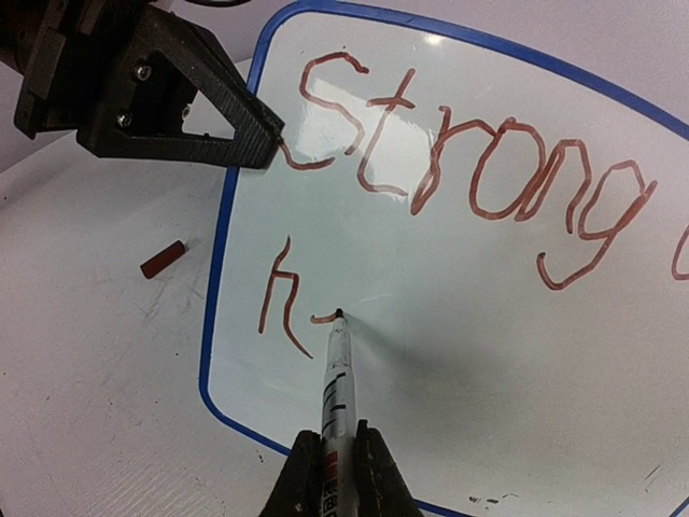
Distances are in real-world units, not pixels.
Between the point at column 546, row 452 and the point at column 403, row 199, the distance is 13 centimeters.
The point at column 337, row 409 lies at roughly 10 centimeters from the camera.
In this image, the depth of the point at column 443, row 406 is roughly 14 centimeters.
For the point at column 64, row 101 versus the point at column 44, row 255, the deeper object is the point at column 44, row 255.
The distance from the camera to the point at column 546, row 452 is 13 centimeters.
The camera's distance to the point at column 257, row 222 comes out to 15 centimeters.
